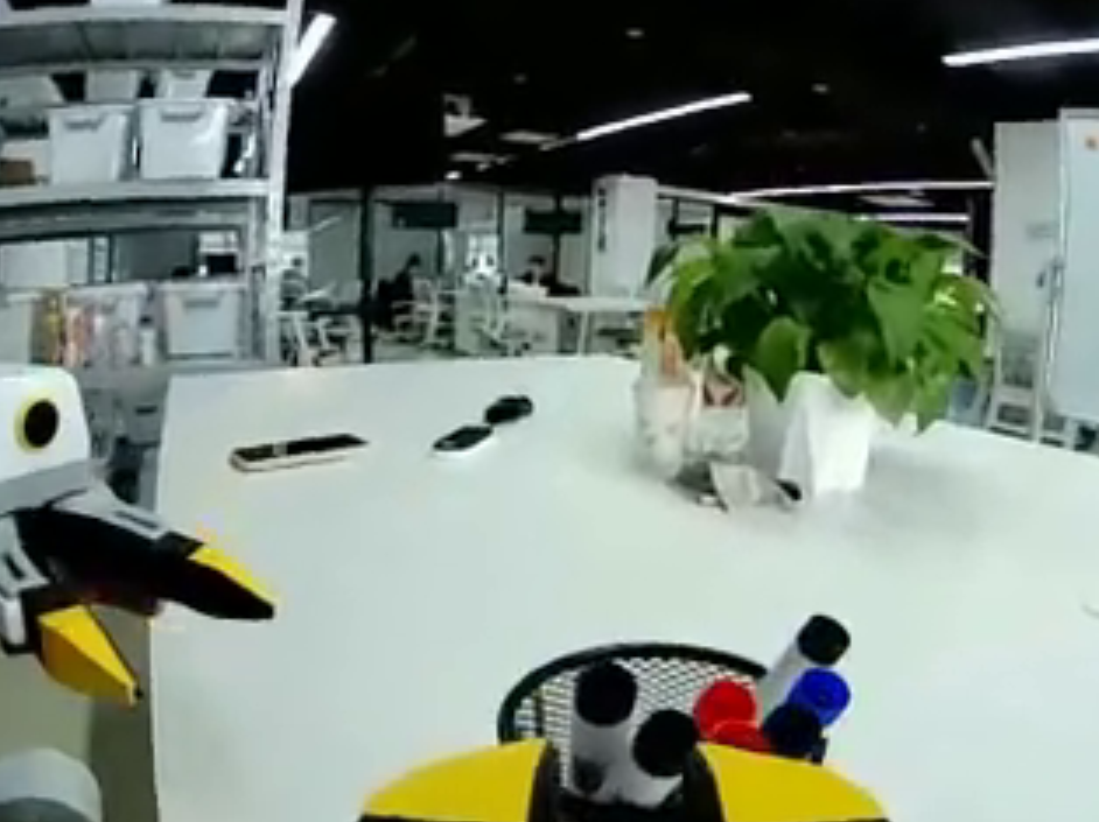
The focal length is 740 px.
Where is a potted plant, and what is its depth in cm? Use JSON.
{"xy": [845, 323], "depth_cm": 66.0}
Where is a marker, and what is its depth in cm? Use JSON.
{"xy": [603, 697], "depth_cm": 15.3}
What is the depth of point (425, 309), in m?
6.036
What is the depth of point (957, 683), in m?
0.372
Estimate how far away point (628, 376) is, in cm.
166.7
